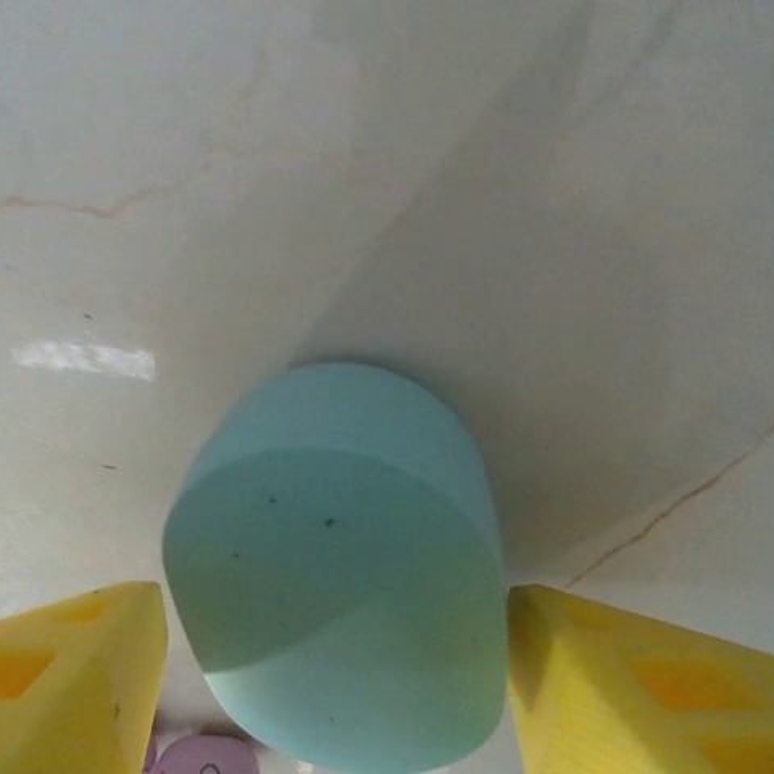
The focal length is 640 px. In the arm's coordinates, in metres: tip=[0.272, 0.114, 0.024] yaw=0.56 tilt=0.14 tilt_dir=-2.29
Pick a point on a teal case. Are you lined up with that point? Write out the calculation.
Teal case: pixel (337, 629)
Spot straight below the gripper: (334, 613)
Gap right in the image ≈ 0.002 m
Gap up in the image ≈ 0.012 m, ignoring height (the point only appears below the landing spot because of the viewpoint)
Image right, in the arm's axes = (cos(yaw), sin(yaw)) = (cos(0.56), sin(0.56)) = (0.847, 0.531)
Image up, in the arm's axes = (-sin(yaw), cos(yaw)) = (-0.531, 0.847)
Move = gap right · image right + gap up · image up = 0.002 · (0.847, 0.531) + 0.012 · (-0.531, 0.847) = (-0.005, 0.011) m
Target = tip + move = (0.272, 0.114) + (-0.005, 0.011) = (0.267, 0.125) m
Length of the move = √((-0.005)² + 0.011²) = 0.012 m
Lined up (within 0.02 m)? 0.012 < 0.02, so yes
